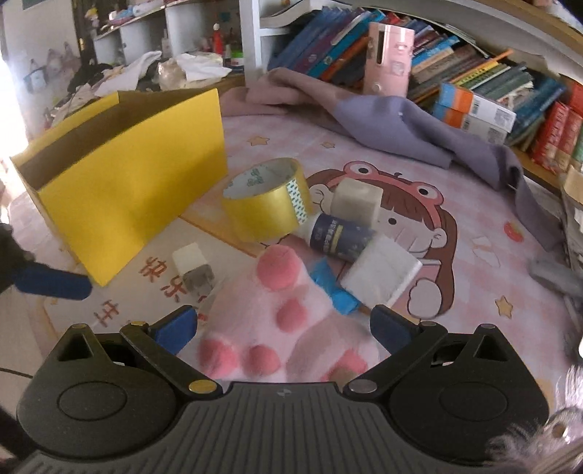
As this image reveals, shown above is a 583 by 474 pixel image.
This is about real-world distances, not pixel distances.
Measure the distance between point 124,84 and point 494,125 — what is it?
2.925ft

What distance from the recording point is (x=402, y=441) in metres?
0.037

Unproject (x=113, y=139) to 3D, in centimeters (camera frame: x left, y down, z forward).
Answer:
(13.8, -8.5, 18.1)

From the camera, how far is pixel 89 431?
34 mm

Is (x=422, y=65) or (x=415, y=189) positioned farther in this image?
(x=422, y=65)

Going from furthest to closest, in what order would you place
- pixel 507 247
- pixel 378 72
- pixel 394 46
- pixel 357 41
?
1. pixel 357 41
2. pixel 378 72
3. pixel 394 46
4. pixel 507 247

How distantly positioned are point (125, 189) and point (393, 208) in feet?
0.922

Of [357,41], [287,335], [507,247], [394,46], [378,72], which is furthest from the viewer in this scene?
[357,41]

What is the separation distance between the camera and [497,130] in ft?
1.072

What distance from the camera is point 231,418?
0.151 feet

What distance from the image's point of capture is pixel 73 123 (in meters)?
0.293

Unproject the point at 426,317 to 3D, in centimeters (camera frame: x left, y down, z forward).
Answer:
(-12.1, 6.2, 20.0)

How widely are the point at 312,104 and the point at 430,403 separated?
1.599 feet

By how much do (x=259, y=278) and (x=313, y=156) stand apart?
274mm

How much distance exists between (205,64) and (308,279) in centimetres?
50.2

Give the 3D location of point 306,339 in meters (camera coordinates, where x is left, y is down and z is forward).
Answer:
(-0.013, 0.048, 0.130)

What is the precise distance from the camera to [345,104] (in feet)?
1.204

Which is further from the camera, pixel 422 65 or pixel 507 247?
pixel 422 65

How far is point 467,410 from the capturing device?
0.040 m

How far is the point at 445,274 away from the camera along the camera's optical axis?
8.96 inches

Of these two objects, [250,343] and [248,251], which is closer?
[250,343]

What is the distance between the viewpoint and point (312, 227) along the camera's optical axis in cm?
23.2

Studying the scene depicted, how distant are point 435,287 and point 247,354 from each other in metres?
0.182
